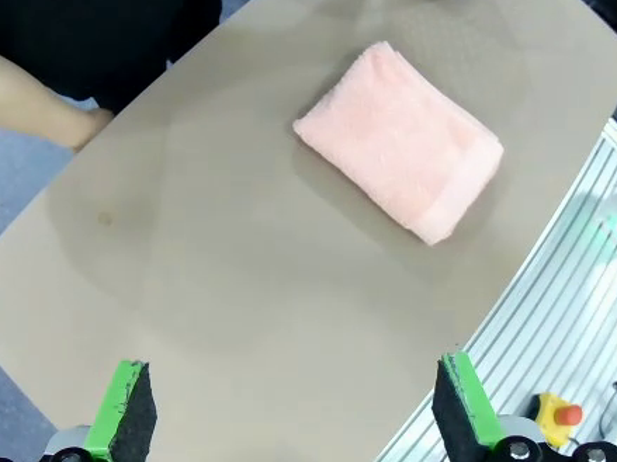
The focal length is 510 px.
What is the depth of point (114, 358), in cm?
64.0
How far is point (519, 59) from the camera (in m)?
0.818
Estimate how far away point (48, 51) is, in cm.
56.4
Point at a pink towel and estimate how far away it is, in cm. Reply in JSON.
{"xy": [415, 150], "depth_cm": 68.4}
